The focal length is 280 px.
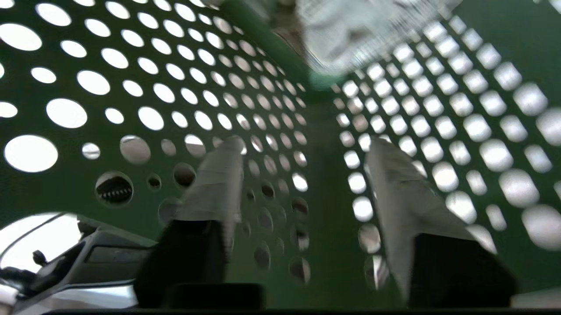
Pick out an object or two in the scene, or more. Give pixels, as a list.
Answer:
- light garment (350, 30)
- basket (131, 66)

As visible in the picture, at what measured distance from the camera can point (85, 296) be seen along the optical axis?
373mm
